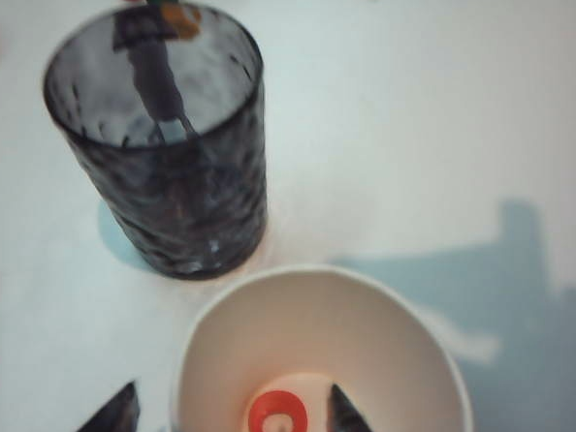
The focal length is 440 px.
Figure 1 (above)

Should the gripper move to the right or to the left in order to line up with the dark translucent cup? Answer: Left.
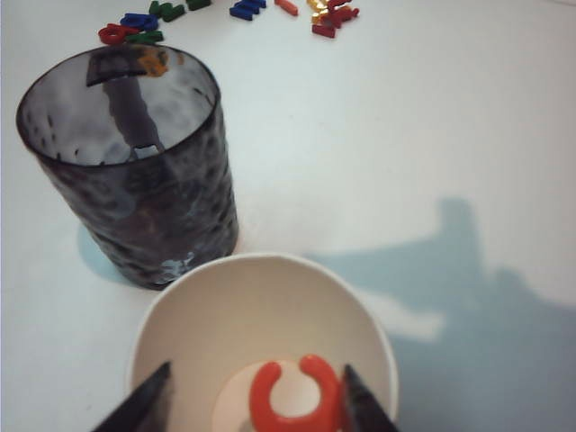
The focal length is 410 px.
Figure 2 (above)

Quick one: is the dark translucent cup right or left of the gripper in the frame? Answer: Left.
